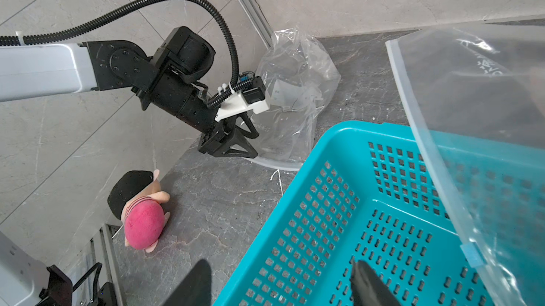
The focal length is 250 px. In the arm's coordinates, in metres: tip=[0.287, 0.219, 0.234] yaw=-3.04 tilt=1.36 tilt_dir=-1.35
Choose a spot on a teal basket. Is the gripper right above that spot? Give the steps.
Teal basket: pixel (361, 207)
Where the gripper would land: below the picture
Error right in the picture ≈ -0.003 m
Error up in the picture ≈ 0.148 m
Picture right, in the arm's axes = (cos(yaw), sin(yaw)) = (cos(-3.04), sin(-3.04)) = (-0.995, -0.101)
Picture up, in the arm's axes = (-sin(yaw), cos(yaw)) = (0.101, -0.995)
Move = error right · picture right + error up · picture up = -0.003 · (-0.995, -0.101) + 0.148 · (0.101, -0.995) = (0.018, -0.147) m
Goal = tip + move = (0.287, 0.219) + (0.018, -0.147) = (0.305, 0.072) m
Length of the move = √(0.018² + (-0.147)²) = 0.148 m
Lined up (within 0.02 m)? 0.148 ≥ 0.02, so no
